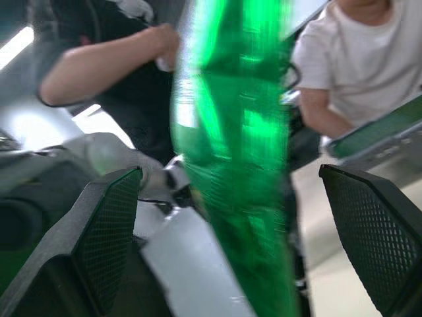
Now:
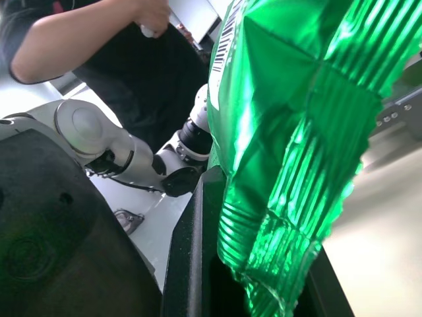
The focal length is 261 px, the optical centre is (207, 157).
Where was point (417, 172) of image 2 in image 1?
[418, 203]
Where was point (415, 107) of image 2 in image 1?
[415, 141]
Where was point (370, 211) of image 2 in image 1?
hidden
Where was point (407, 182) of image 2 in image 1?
hidden
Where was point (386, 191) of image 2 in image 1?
hidden
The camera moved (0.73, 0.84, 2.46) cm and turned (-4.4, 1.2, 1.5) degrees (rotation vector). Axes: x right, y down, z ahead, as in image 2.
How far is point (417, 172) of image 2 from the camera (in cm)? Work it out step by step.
Match in image 1: (418, 203)
Lens distortion: small
Corrected for the turn = (418, 203) rotated by (4.4, -1.2, -1.5) degrees = (408, 177)
Shift in x = 408 − 417 = -9 px, too small to triangulate
Depth by eye ≈ 32.1 cm
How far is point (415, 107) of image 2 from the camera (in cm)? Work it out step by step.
Match in image 1: (415, 141)
Lens distortion: small
Corrected for the turn = (415, 141) rotated by (4.4, -1.2, -1.5) degrees = (407, 116)
Shift in y = 116 − 107 = 9 px, too small to triangulate
Depth by eye ≈ 34.8 cm
